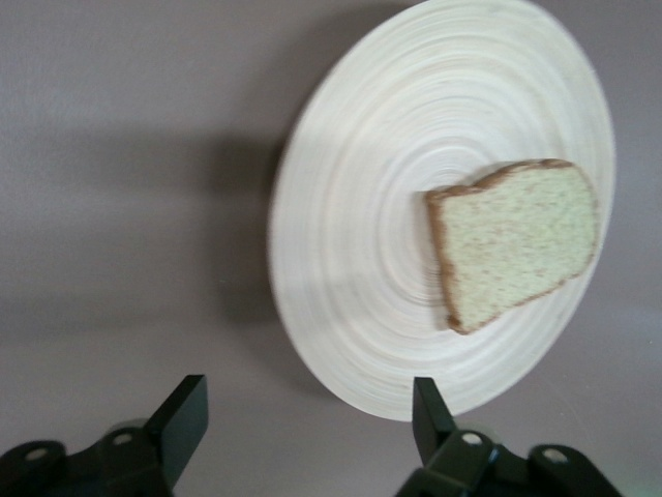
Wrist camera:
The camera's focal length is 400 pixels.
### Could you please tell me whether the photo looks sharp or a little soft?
The photo looks a little soft and blurry.

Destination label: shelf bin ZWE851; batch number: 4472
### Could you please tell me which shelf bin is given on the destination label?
The destination label gives shelf bin ZWE851.

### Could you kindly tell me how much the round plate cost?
I can't tell its price.

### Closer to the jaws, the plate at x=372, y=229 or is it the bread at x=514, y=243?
the plate

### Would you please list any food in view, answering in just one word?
Bread

